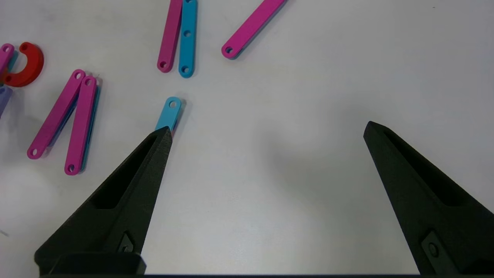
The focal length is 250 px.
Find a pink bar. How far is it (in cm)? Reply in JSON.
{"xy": [88, 87], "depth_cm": 32.2}
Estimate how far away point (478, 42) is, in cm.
27.7
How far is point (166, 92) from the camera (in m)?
0.319
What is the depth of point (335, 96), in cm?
28.7
